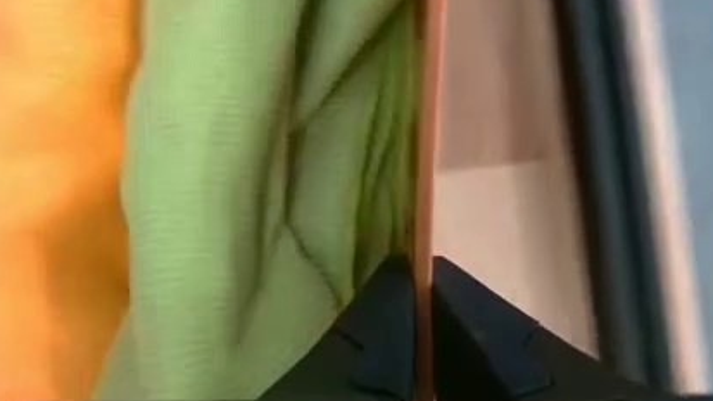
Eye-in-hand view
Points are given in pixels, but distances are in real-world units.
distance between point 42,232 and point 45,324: 2.1 cm
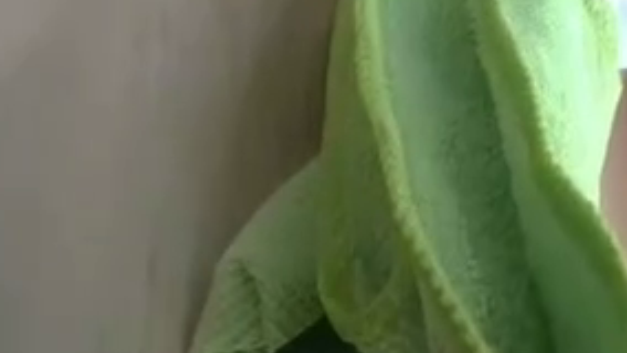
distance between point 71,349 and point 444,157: 5.7 cm
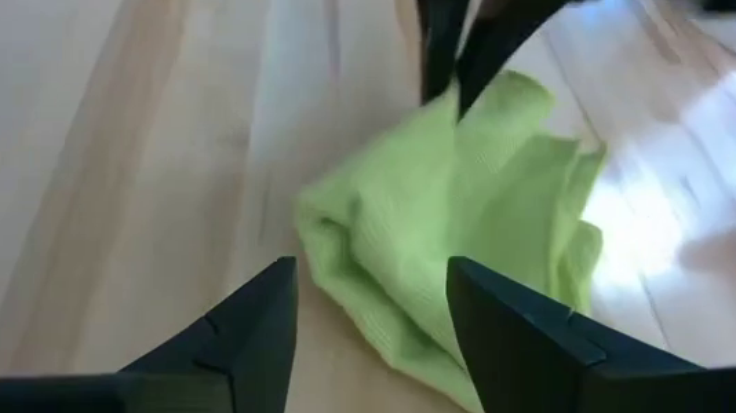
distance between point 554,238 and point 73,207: 20.8 cm
